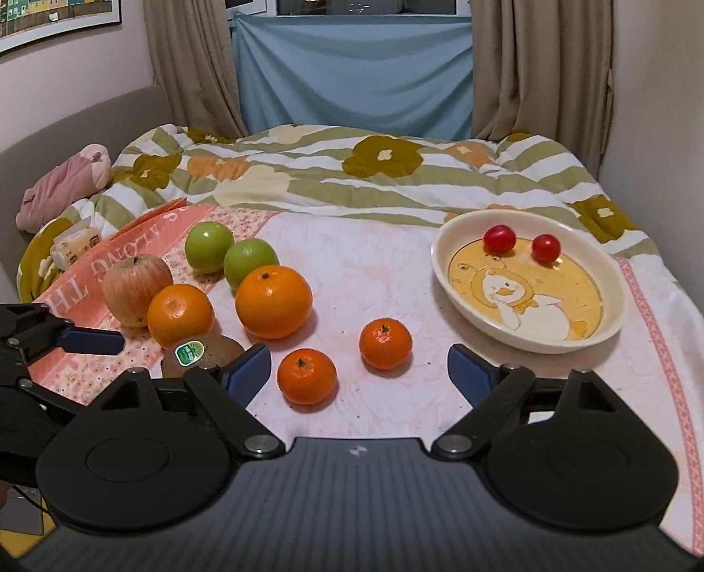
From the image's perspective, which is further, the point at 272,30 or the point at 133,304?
the point at 272,30

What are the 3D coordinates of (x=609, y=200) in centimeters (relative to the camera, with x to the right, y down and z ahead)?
(77.2, -21.7, 76.7)

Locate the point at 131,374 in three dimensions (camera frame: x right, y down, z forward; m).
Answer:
(-0.066, 0.030, 0.076)

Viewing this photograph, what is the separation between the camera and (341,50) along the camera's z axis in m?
1.27

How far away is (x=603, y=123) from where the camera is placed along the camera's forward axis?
3.274 feet

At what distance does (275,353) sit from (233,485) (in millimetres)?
207

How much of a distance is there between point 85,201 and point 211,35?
3.170 ft

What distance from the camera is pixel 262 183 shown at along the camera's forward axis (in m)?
0.93

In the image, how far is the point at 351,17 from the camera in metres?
1.16

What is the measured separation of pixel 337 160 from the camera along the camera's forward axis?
40.18 inches

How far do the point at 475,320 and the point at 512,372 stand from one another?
0.466ft

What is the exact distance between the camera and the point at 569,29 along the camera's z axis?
2.701ft

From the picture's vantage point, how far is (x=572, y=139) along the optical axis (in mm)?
1134

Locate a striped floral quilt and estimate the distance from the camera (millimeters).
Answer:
(352, 185), 857 millimeters

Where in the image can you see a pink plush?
(66,181)

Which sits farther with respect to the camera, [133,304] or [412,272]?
[412,272]

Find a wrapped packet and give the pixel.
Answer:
(74,242)

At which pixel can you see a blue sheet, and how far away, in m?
[352,75], 1.333 m

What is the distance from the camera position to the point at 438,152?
35.95 inches

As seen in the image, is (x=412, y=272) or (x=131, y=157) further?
(x=131, y=157)

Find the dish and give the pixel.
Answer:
(527, 341)

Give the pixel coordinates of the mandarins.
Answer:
(306,375)

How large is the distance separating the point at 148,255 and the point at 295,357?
175mm
